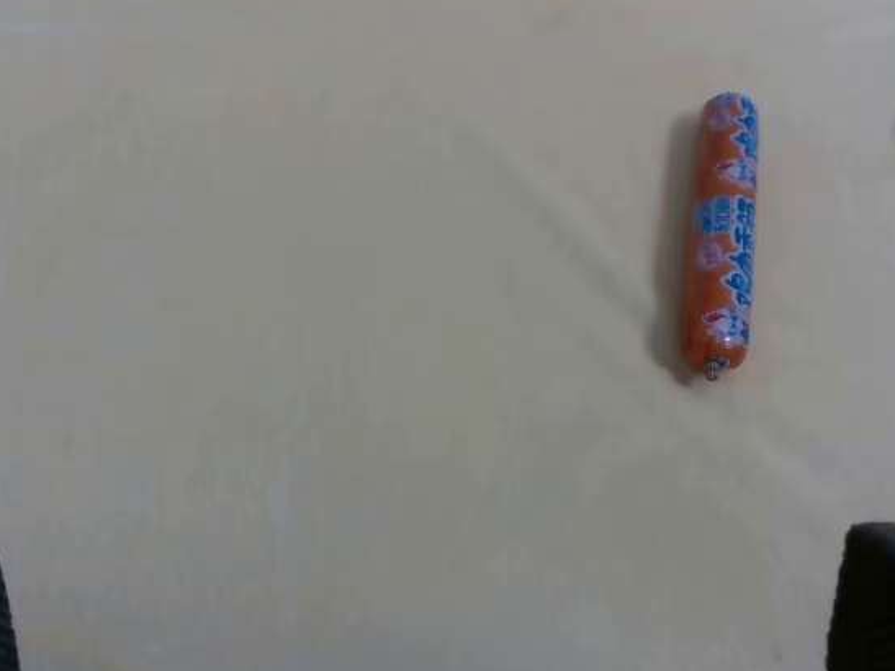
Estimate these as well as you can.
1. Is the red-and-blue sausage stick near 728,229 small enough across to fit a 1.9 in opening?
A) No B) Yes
B
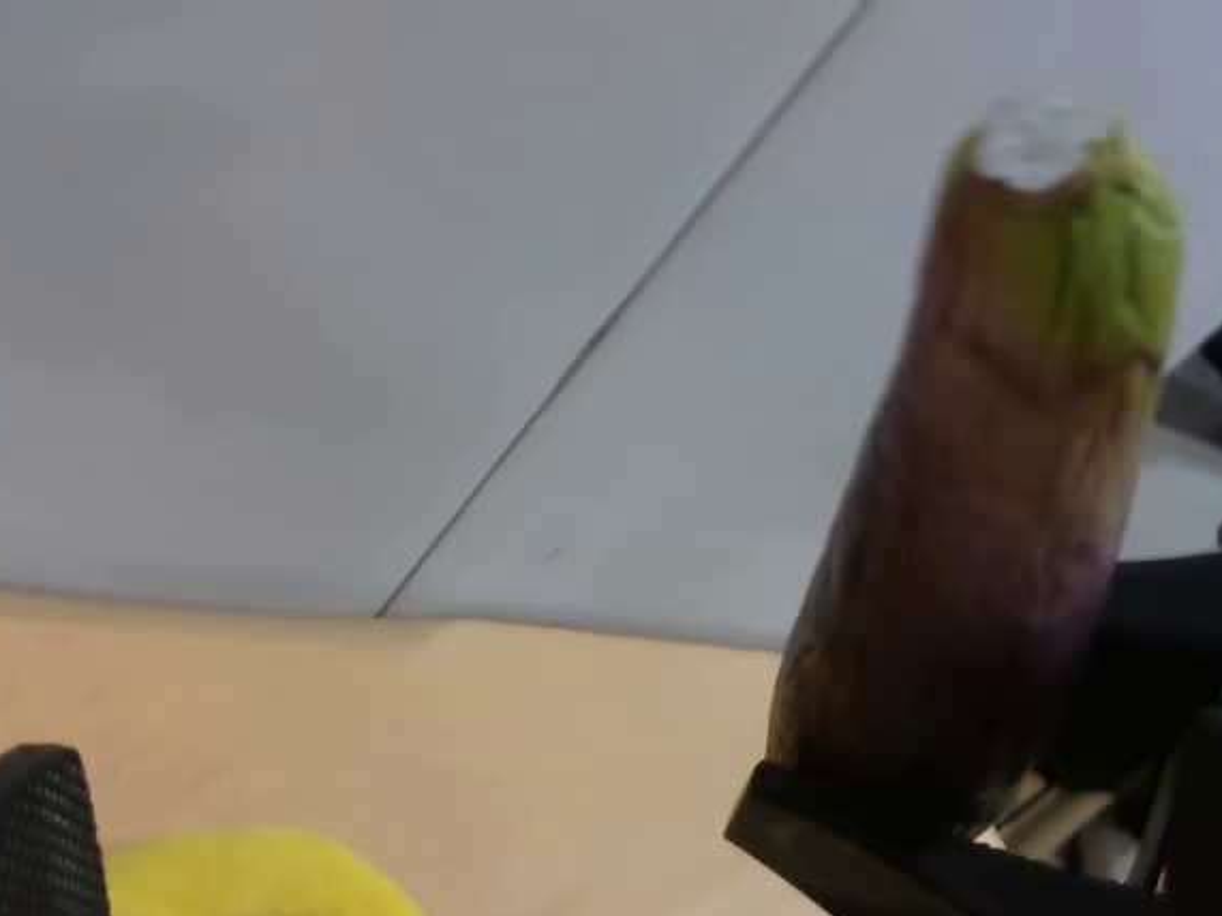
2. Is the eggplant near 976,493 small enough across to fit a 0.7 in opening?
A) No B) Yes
A
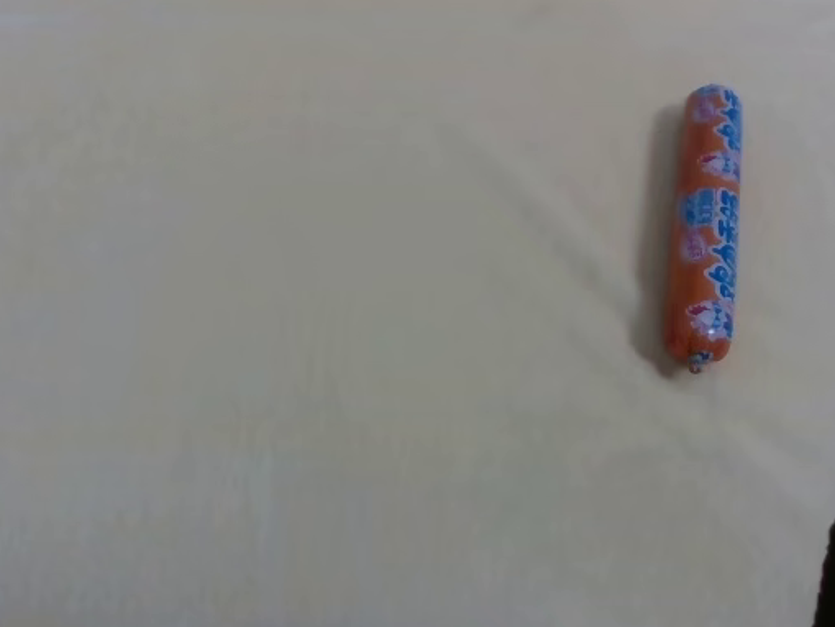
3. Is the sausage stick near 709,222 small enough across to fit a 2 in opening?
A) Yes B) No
A
